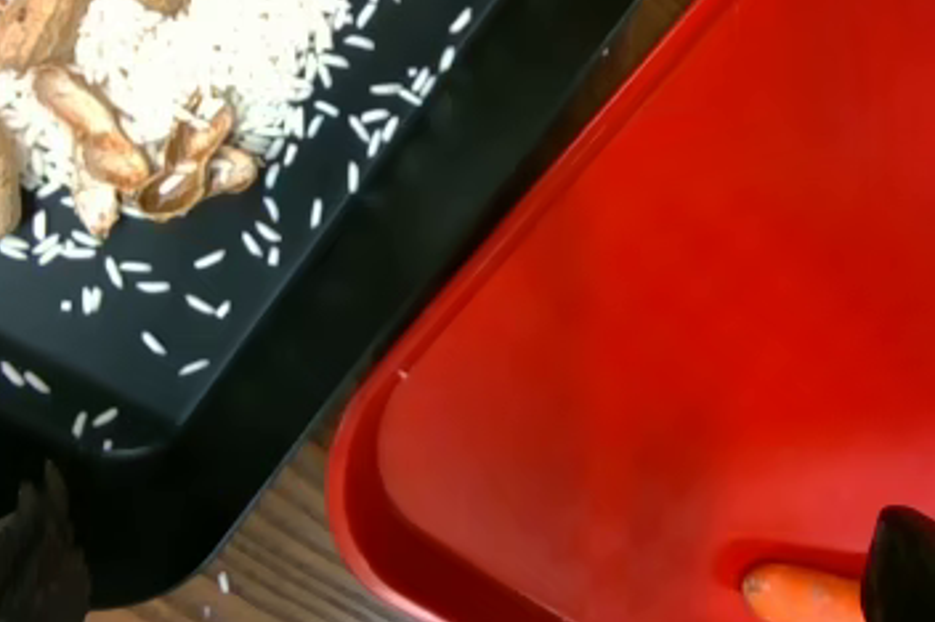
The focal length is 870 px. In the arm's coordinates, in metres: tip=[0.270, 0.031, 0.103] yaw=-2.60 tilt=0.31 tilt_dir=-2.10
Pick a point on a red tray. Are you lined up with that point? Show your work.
Red tray: at (907, 267)
Going straight down, the gripper lands at: (349, 272)
Offset right in the picture ≈ 0.161 m
Offset up in the picture ≈ -0.019 m
Picture right, in the arm's axes = (cos(yaw), sin(yaw)) = (cos(-2.60), sin(-2.60)) = (-0.857, -0.516)
Picture up, in the arm's axes = (-sin(yaw), cos(yaw)) = (0.516, -0.857)
Move = offset right × picture right + offset up × picture up = 0.161 × (-0.857, -0.516) + (-0.019) × (0.516, -0.857) = (-0.148, -0.067) m
Target = tip + move = (0.270, 0.031) + (-0.148, -0.067) = (0.122, -0.036) m
Distance to move = √((-0.148)² + (-0.067)²) = 0.162 m
Lined up (within 0.02 m)? 0.162 ≥ 0.02, so no
